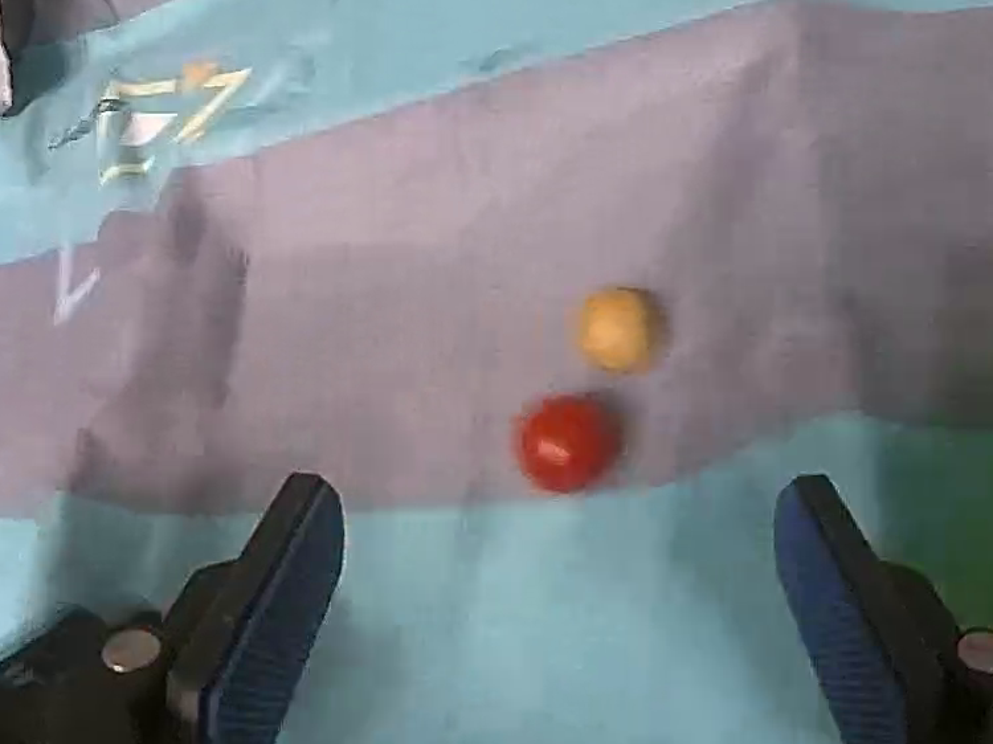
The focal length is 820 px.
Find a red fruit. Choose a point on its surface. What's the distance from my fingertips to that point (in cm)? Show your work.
Where the fingertips would meet: at (574, 507), depth ≈ 12.9 cm
Red fruit: at (567, 442), depth ≈ 22.8 cm
Forward = object depth - fingertip depth = 22.8 - 12.9 = 9.9 cm
Right of the fingertips ≈ -0.1 cm
Down from the fingertips ≈ 0.9 cm
Total distance = √(forward² + right² + down²) = √(9.9² + (-0.1)² + 0.9²) = 9.9 cm
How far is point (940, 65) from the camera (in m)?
0.257
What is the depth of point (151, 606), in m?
0.263
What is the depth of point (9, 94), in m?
0.513
